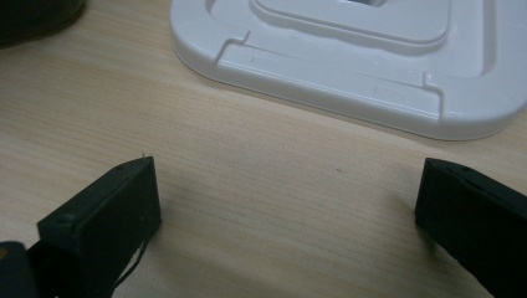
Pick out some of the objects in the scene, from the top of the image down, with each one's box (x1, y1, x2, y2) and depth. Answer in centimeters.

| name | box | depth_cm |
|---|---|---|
| white plastic tray | [170, 0, 527, 140] | 12.0 |
| black object | [0, 158, 162, 298] | 5.8 |
| black object | [415, 159, 527, 298] | 7.1 |

